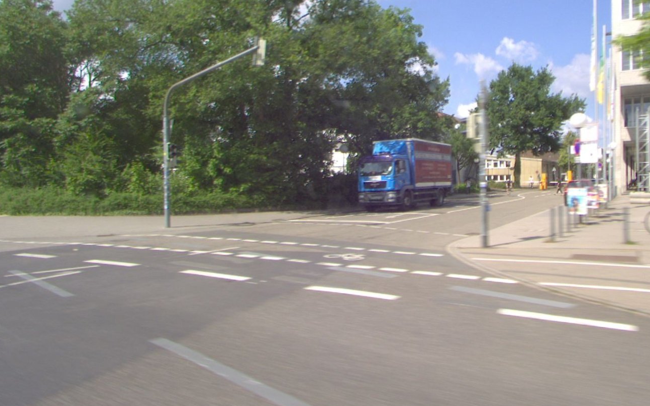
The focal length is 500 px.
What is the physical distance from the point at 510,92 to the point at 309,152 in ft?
160

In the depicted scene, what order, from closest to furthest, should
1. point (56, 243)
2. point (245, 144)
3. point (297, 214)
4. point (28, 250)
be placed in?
1. point (28, 250)
2. point (56, 243)
3. point (297, 214)
4. point (245, 144)

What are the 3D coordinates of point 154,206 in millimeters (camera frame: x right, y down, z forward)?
(-8157, 161, 25321)

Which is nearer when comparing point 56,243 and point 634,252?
point 634,252

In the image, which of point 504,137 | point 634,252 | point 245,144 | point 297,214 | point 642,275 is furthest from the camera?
point 504,137

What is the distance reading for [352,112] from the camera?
32491mm

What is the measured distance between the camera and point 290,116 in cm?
2904

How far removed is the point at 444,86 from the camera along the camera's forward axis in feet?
159

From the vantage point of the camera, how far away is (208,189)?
26775mm

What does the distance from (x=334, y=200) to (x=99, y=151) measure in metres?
12.9

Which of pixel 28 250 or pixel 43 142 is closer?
pixel 28 250

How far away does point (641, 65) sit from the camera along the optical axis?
999 centimetres

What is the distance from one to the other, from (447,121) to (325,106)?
796 inches

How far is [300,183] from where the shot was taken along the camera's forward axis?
2860cm

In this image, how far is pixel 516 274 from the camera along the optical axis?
845 cm

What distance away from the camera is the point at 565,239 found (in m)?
12.5

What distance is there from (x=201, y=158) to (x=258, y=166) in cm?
317

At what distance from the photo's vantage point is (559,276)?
802cm

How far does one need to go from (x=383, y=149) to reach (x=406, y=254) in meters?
16.7

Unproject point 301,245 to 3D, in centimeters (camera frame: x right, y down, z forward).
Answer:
(-56, 101, 1254)

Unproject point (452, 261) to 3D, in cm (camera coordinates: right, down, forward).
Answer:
(263, 116, 1002)

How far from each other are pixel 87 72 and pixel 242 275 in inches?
1282

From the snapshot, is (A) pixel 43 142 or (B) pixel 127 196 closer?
(B) pixel 127 196
